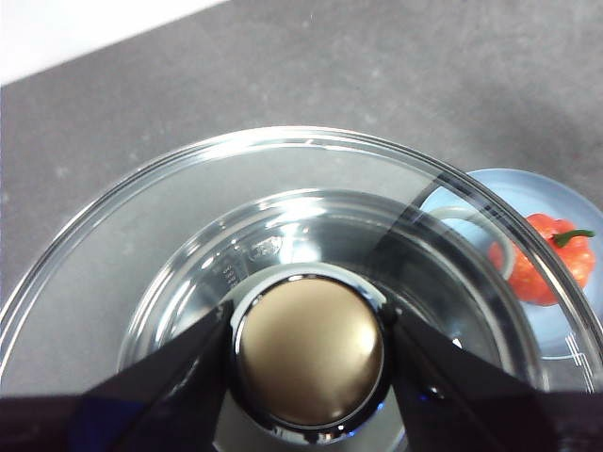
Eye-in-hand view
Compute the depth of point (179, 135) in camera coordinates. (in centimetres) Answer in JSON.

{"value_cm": 51.3}

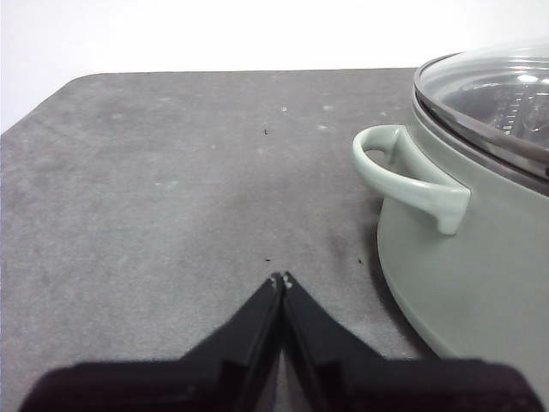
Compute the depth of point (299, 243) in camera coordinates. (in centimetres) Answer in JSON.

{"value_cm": 32.6}

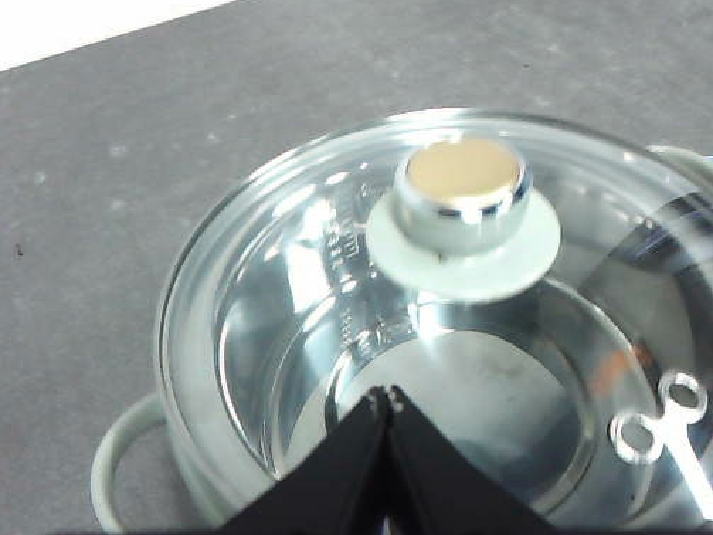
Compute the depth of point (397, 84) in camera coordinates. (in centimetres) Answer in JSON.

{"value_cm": 59.5}

